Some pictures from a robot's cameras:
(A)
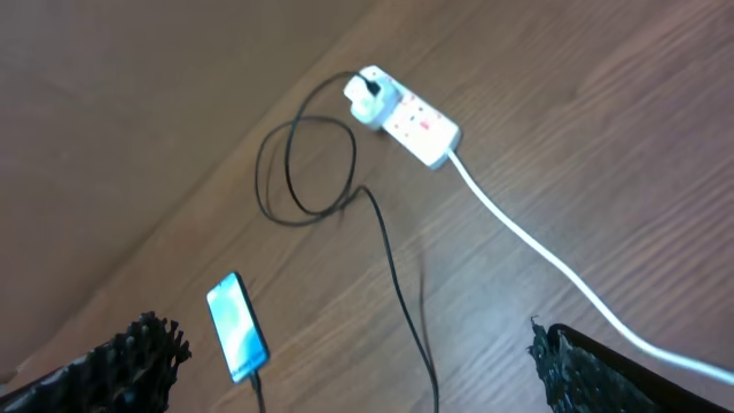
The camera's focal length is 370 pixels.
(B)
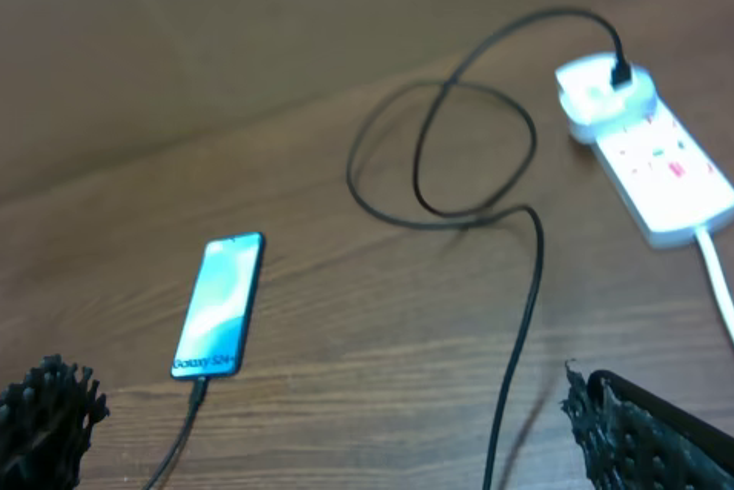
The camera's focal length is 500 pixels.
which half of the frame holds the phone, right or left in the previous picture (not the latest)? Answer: left
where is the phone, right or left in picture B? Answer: left
